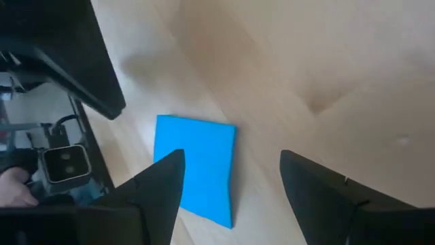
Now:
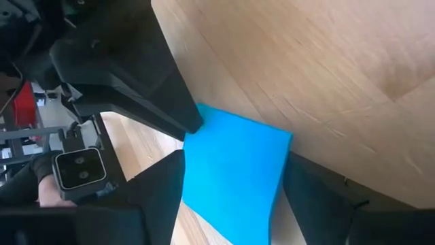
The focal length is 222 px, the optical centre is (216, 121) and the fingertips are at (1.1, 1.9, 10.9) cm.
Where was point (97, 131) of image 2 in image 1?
[82, 129]
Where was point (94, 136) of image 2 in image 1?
[79, 134]
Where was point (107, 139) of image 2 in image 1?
[92, 137]
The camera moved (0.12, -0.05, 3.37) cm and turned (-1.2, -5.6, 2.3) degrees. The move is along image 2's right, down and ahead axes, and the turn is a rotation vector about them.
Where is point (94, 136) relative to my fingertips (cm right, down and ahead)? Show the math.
Same point in image 1: (79, 134)
Lens distortion: small
Without the rotation = (79, 134) rotated by (1.2, 5.6, -2.3) degrees = (108, 134)
Disparity in x = 108 − 94 = 14 px
Pixels from centre = 108 − 216 = -108 px
Depth = (focal length × move right − pixels from centre × move ahead) ÷ disparity = (222 × 0.12 − (-108) × 3.37) ÷ 14 = (26.64 − (-363.96)) ÷ 14 = 390.6 ÷ 14 = 27.9 cm
Right of the camera = (x − centre x) × depth ÷ focal length = (94 − 216) × 27.9 ÷ 222 = -15.3 cm
Down from the camera = (y − centre y) × depth ÷ focal length = (136 − 121) × 27.9 ÷ 222 = 1.9 cm
From the fingertips = (right, down, depth) − fingertips = (-15.3, 1.9, 27.9) − (1.1, 1.9, 10.9) = (-16.4, 0.0, 17.0) cm
Is that point where the fingertips would close? no
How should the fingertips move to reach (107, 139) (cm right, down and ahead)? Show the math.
Same point in image 1: (92, 137)
Lens distortion: small
Without the rotation = (92, 137) rotated by (1.2, 5.6, -2.3) degrees = (120, 136)
Disparity in x = 120 − 107 = 13 px
Pixels from centre = 120 − 216 = -96 px
Depth = (focal length × move right − pixels from centre × move ahead) ÷ disparity = (222 × 0.12 − (-96) × 3.37) ÷ 13 = (26.64 − (-323.52)) ÷ 13 = 350.16 ÷ 13 = 26.9 cm
Right of the camera = (x − centre x) × depth ÷ focal length = (107 − 216) × 26.9 ÷ 222 = -13.2 cm
Down from the camera = (y − centre y) × depth ÷ focal length = (139 − 121) × 26.9 ÷ 222 = 2.2 cm
From the fingertips = (right, down, depth) − fingertips = (-13.2, 2.2, 26.9) − (1.1, 1.9, 10.9) = (-14.3, 0.3, 16.0) cm
Is that point where the fingertips would close? no
